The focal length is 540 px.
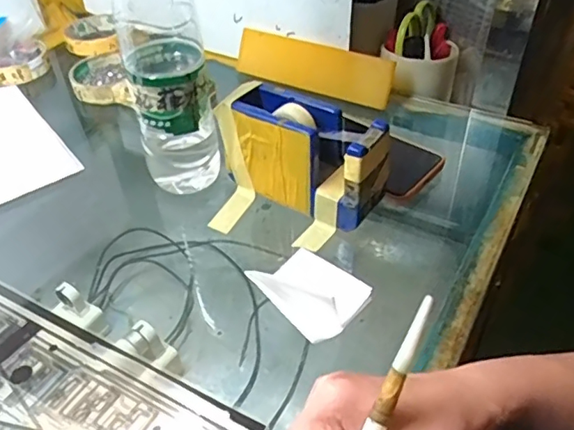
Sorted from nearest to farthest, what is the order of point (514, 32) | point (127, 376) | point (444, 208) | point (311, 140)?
point (127, 376), point (311, 140), point (514, 32), point (444, 208)

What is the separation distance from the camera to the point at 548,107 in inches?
42.77

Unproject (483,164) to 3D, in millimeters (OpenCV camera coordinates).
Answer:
(213, -55, 585)

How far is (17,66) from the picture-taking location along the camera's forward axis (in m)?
0.643

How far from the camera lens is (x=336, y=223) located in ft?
1.392

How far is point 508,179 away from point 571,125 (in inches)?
30.49

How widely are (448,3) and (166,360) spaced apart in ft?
1.611

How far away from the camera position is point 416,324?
239 millimetres

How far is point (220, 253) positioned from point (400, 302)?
0.219 metres

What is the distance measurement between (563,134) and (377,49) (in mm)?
726

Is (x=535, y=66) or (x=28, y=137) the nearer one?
(x=28, y=137)

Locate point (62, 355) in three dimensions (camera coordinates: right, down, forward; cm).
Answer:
(-14.7, 9.2, 35.0)

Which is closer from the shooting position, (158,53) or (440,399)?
(440,399)

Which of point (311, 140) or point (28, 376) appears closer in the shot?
point (28, 376)

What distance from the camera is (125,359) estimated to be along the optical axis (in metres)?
0.346

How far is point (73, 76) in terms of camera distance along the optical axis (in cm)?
60.9

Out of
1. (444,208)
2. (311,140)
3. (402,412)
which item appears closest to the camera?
(402,412)

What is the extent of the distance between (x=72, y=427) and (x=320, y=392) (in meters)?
0.155

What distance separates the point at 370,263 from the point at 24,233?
0.403m

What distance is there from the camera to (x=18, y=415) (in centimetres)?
31.8

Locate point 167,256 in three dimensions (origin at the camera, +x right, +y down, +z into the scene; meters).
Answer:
(-0.139, 0.048, 0.624)

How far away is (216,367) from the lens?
537 millimetres

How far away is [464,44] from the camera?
617mm
